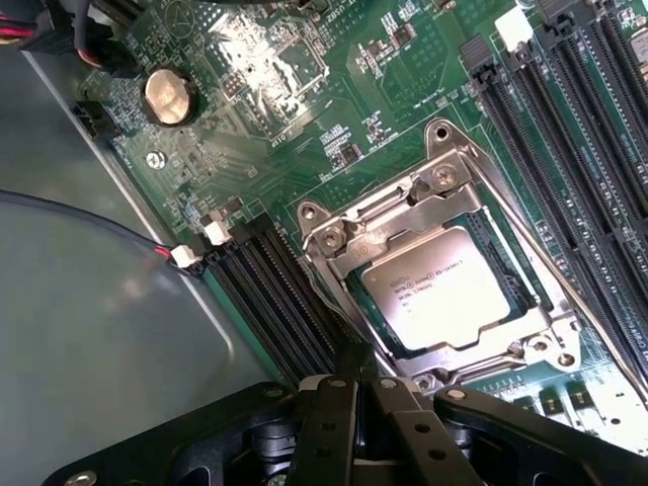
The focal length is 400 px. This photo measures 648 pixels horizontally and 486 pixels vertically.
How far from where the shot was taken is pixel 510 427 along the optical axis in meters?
0.088

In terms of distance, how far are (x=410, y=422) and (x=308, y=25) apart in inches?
4.93

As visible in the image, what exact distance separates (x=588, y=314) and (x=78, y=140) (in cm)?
20.8

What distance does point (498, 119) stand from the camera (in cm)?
12.4

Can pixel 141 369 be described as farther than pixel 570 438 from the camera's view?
Yes

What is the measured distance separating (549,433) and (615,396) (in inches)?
3.45

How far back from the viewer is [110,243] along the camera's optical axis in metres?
0.157

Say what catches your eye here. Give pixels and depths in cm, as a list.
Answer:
- coin cell battery (168,97): 15.3 cm

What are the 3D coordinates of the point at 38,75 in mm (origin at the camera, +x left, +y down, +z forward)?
(117, -71, 162)

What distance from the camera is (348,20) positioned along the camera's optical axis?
0.425ft

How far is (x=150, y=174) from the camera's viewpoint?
174 millimetres

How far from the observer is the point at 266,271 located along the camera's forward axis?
168 millimetres

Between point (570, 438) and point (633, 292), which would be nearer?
point (570, 438)

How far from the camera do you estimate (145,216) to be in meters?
0.176

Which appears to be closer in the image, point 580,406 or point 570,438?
point 570,438

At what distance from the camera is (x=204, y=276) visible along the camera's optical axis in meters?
0.182

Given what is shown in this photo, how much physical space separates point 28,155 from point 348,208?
119 mm

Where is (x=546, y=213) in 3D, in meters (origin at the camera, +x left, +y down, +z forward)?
(-0.073, -0.011, 0.130)
